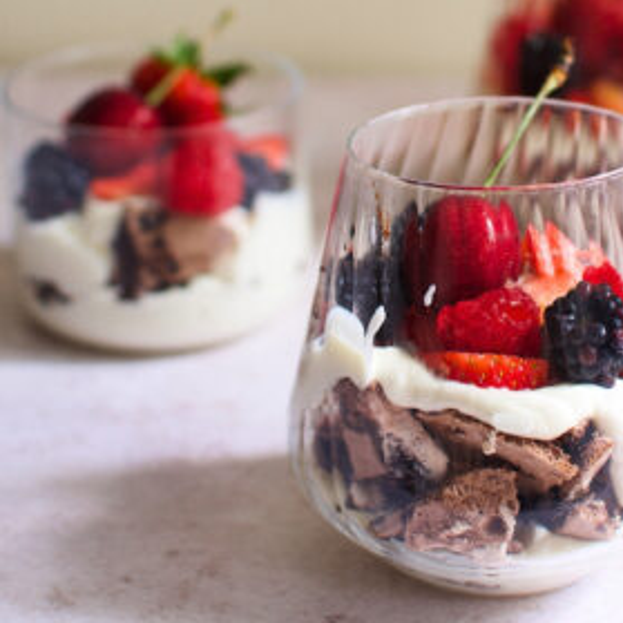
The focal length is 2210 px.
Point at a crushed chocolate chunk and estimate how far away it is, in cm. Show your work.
Location: (505, 447)
Endpoints: (418, 416), (574, 476)
Span in the image = √((574 - 418)² + (476 - 416)²) = 167 px
Real span ≈ 3.6 cm
Depth = focal length · real span / span in the image = 2210 · 3.6 / 167 = 47.6 cm
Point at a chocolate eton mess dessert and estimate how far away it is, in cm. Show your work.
Location: (494, 382)
Endpoints: (476, 101), (508, 592)
Span in the image = √((508 - 476)² + (592 - 101)²) = 492 px
Real span ≈ 10.9 cm
Depth = focal length · real span / span in the image = 2210 · 10.9 / 492 = 49.0 cm
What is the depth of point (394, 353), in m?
0.491
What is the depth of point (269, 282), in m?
0.658
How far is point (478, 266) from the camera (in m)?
0.489
